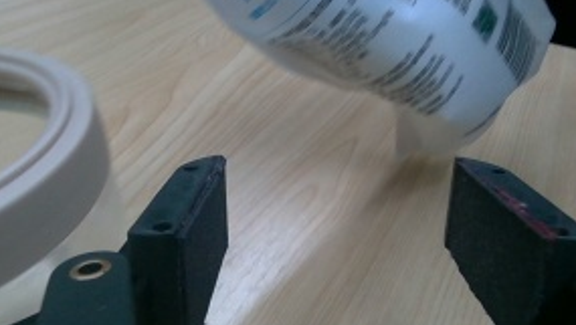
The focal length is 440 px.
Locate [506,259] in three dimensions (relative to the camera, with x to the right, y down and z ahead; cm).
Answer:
(4.5, 2.0, 9.0)

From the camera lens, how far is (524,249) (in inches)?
3.31

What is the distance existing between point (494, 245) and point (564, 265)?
1.7 centimetres

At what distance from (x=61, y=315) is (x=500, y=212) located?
3.28 inches

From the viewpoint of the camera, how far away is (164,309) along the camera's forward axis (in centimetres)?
7.6

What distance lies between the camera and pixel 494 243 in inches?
3.71

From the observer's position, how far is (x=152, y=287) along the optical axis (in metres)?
0.08

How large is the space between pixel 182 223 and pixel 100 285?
0.02 m

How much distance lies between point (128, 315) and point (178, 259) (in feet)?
0.05

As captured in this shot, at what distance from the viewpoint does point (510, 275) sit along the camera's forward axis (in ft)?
0.29

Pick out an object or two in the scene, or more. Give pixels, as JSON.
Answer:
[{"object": "pouch", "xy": [372, 15]}]

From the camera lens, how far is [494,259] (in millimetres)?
94

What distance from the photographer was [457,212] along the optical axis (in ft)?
0.40

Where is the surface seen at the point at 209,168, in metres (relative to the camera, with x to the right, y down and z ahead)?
(-0.018, 0.001, 0.103)

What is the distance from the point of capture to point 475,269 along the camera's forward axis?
107 millimetres
